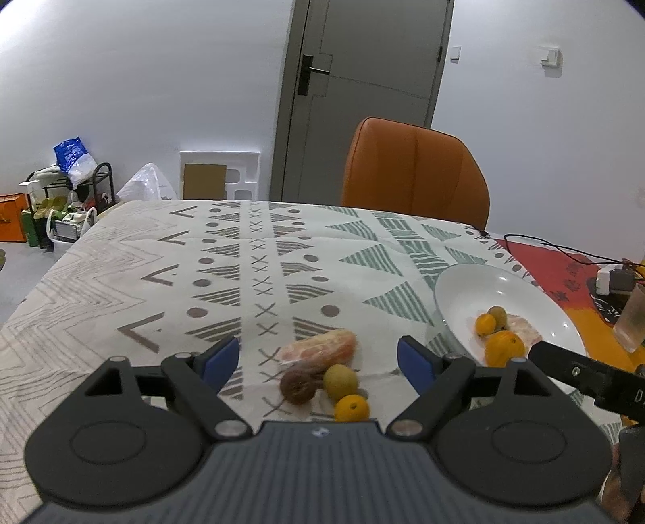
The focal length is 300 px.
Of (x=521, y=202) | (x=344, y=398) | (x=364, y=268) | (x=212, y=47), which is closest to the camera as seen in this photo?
(x=344, y=398)

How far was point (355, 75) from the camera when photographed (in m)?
1.35

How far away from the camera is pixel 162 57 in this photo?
1120 mm

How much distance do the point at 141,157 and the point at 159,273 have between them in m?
1.53

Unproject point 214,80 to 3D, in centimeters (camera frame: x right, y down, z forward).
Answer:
(-54.7, -97.7, 126.3)

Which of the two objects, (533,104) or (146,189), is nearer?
(533,104)

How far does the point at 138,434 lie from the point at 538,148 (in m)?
1.24

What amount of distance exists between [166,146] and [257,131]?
524 millimetres

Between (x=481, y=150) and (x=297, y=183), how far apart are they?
1.00 m

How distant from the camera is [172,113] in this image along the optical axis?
1313 mm

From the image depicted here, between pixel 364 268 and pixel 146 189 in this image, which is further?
pixel 146 189

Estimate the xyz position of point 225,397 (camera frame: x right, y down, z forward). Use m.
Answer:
(-0.068, 0.092, 0.194)

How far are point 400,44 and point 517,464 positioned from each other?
1.80 meters

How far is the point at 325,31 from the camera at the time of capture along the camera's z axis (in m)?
1.19

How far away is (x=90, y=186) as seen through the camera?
1321 millimetres

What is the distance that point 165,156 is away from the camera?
56.38 inches

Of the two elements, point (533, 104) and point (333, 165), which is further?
point (333, 165)

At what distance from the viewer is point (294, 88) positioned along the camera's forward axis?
4.427ft

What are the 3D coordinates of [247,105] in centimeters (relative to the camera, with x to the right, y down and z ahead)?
(-37.9, -85.8, 137.0)

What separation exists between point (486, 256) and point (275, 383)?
402 mm

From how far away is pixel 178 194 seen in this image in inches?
59.81

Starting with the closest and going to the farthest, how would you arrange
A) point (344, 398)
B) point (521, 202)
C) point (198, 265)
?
point (344, 398), point (198, 265), point (521, 202)

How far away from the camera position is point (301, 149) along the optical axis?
60.92 inches
